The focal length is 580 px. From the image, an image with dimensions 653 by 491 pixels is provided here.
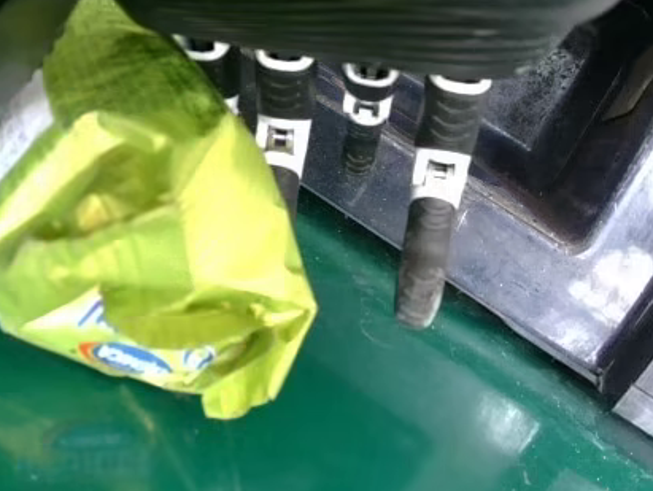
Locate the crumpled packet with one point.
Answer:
(146, 245)

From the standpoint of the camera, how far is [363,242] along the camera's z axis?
24.5cm

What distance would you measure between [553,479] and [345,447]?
69mm

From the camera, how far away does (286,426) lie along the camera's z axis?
0.389ft

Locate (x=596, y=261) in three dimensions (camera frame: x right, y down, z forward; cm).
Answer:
(10.3, 0.8, 21.0)

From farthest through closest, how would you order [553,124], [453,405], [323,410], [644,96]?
1. [553,124]
2. [644,96]
3. [453,405]
4. [323,410]

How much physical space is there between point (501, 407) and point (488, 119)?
0.37 m

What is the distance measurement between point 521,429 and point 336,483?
83 millimetres

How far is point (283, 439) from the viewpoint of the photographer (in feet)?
0.38

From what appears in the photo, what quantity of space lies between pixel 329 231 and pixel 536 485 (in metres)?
0.13

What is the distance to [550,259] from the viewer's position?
21.6 cm

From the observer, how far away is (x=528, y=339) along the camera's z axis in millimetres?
230

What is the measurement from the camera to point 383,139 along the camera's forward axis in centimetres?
23.0

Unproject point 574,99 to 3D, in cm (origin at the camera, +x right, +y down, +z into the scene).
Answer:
(21.0, -12.0, 45.5)

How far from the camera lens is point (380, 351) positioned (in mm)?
171

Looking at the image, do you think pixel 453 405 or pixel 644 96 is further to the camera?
pixel 644 96

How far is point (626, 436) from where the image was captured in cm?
19.8

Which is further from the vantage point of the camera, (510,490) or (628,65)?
(628,65)
